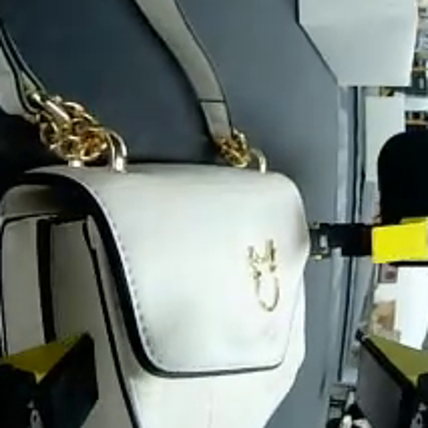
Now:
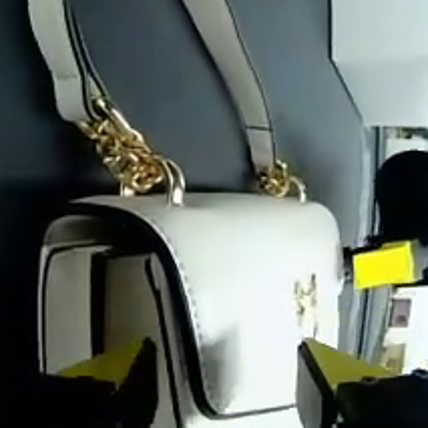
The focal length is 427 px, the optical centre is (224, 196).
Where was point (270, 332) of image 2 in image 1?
[224, 296]
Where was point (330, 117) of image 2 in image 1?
[300, 80]
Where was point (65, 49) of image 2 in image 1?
[1, 47]
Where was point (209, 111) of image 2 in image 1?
[163, 86]
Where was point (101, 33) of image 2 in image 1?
[42, 23]
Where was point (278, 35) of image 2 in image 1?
[238, 3]
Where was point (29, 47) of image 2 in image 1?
out of view
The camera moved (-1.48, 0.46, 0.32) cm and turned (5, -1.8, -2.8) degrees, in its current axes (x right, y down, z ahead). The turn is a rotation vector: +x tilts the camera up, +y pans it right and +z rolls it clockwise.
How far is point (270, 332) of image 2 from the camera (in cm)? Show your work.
In image 1: (224, 296)
Lens distortion: too large to triangulate
Depth by eye ≈ 14.7 cm
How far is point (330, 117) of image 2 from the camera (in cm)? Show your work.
In image 1: (300, 80)
Lens distortion: small
Corrected for the turn = (300, 80) rotated by (-5, 1.8, 2.8) degrees = (317, 123)
Disparity in x = 317 − 330 = -13 px
Pixels from centre = 317 − 224 = 93 px
Depth = (focal length × move right − pixels from centre × move ahead) ÷ disparity = (427 × (-1.48) − 93 × 0.32) ÷ (-13) = (-631.96 − 29.76) ÷ (-13) = -661.72 ÷ (-13) = 50.9 cm
